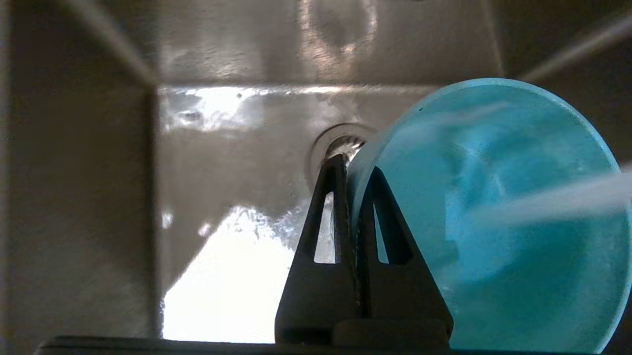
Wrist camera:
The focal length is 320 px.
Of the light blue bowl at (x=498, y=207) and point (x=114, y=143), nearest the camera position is the light blue bowl at (x=498, y=207).
